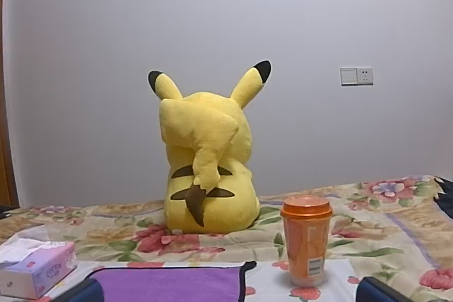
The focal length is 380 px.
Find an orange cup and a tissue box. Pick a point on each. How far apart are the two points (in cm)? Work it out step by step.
Orange cup: pixel (306, 214), depth ≈ 49.8 cm
Tissue box: pixel (30, 277), depth ≈ 49.9 cm
Offset in the image plane ≈ 41.1 cm
Depth offset = 49.9 − 49.8 = 0.1 cm
Total distance = √(offset in the image plane² + depth offset²) = √(41.1² + 0.1²) = 41.1 cm
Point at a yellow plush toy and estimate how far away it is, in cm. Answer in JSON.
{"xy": [205, 131], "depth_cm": 79.7}
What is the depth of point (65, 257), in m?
0.601
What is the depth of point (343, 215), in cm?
89.4
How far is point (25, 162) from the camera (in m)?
1.850
